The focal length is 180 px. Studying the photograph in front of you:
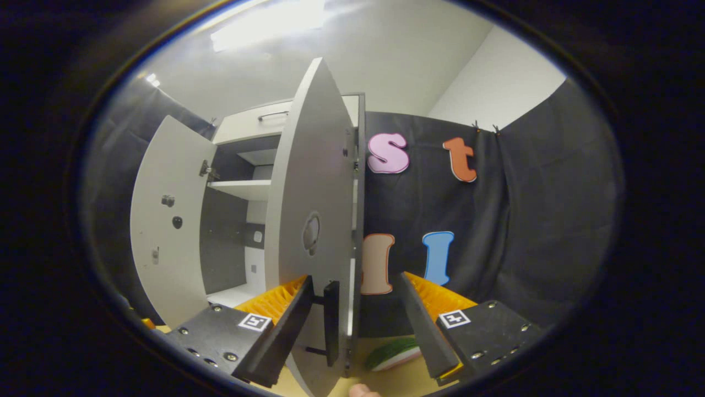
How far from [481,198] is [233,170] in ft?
3.651

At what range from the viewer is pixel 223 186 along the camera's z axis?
1.438 feet

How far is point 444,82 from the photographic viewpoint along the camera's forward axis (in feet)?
4.360

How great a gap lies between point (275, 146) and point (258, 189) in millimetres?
165

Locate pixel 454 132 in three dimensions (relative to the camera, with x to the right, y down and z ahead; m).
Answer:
(0.556, -0.441, 0.782)

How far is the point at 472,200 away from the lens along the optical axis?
2.319 feet

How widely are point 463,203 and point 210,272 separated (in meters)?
1.082

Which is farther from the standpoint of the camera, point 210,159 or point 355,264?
point 210,159

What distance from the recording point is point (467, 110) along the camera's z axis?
1113mm

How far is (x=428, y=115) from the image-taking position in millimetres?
1916

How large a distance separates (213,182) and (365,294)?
731 mm

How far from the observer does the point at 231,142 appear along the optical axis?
449 millimetres

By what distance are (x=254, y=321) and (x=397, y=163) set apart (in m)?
0.772

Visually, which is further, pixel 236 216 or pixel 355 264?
pixel 236 216

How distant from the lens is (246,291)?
0.552m

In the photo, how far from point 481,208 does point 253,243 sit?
3.492 ft

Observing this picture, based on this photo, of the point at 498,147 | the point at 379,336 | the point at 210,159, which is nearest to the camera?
the point at 210,159

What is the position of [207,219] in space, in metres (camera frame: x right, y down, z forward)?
(-0.487, 0.061, 0.441)

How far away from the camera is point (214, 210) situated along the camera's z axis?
48.0cm

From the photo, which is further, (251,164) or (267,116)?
(251,164)

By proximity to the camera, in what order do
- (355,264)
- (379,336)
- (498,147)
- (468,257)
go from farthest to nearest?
(498,147) → (468,257) → (379,336) → (355,264)

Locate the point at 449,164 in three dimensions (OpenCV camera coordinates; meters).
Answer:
(0.459, -0.211, 0.738)

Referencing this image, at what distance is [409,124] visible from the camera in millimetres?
797
